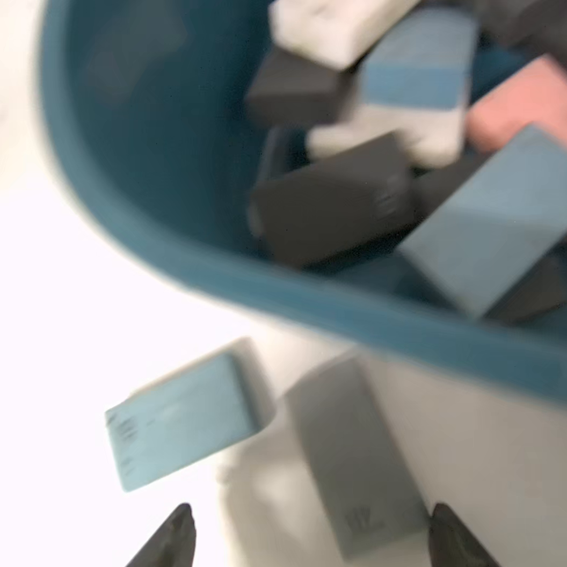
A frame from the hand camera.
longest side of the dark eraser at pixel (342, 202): 1.7 in
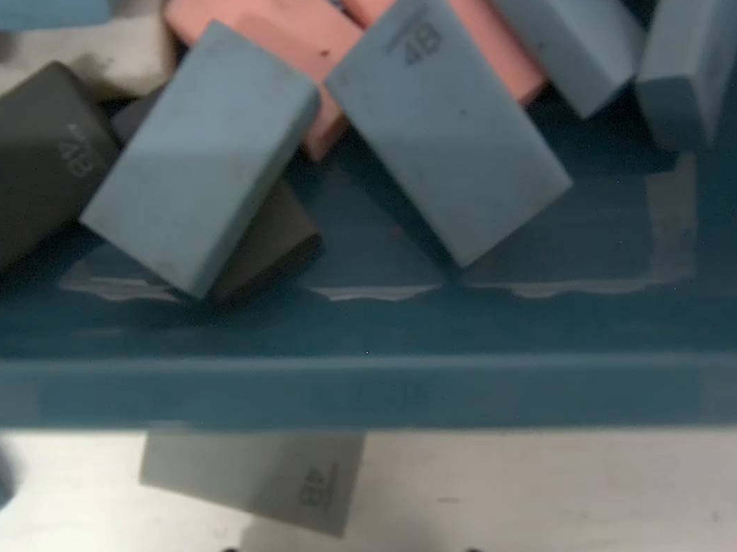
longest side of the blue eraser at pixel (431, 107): 1.7 in
